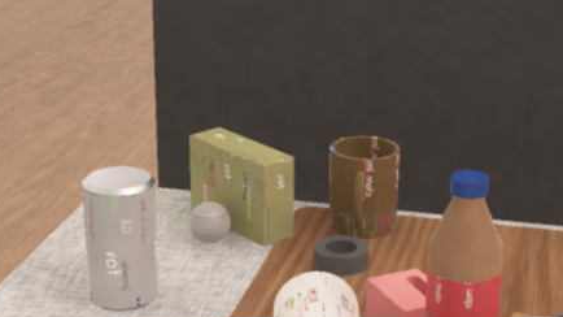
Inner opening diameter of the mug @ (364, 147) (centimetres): 6.5 centimetres
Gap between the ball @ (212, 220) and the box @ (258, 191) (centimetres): 0.8 centimetres
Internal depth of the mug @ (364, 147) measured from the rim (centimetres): 8.7 centimetres
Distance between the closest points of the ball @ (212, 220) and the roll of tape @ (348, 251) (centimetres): 9.8 centimetres
